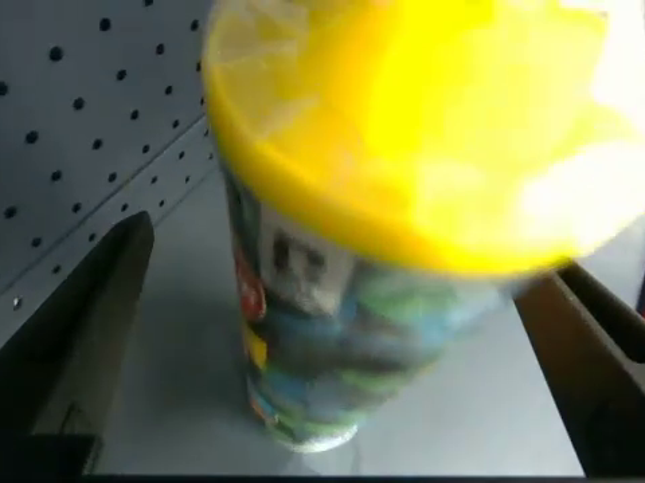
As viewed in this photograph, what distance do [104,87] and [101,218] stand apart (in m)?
0.074

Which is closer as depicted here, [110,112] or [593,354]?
[593,354]

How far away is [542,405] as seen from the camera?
0.824ft

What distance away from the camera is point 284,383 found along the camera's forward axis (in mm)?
133

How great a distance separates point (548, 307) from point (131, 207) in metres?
0.233

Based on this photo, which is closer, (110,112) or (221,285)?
(110,112)

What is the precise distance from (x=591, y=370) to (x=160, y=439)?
0.205 m

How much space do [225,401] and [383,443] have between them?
8.7 centimetres

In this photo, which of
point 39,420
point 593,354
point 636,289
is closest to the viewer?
point 39,420

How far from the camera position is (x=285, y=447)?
0.226 m

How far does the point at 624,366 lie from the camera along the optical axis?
0.082 meters

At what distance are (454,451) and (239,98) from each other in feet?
0.755

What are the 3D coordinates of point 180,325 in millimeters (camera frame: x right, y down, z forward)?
(-83, 50, 254)

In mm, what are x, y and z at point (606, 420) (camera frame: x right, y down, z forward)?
(54, 34, 87)

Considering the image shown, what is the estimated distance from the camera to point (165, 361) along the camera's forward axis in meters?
0.242

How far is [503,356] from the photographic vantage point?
265mm

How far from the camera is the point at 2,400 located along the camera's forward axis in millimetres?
66

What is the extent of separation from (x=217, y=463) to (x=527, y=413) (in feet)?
0.554

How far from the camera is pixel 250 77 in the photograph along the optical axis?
62 millimetres

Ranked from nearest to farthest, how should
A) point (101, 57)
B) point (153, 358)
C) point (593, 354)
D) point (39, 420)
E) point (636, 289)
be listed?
point (39, 420) < point (593, 354) < point (101, 57) < point (153, 358) < point (636, 289)

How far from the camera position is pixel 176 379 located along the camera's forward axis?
0.779 feet

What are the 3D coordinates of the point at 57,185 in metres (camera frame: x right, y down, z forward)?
(-0.130, -0.027, 0.208)

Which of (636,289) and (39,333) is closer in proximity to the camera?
(39,333)
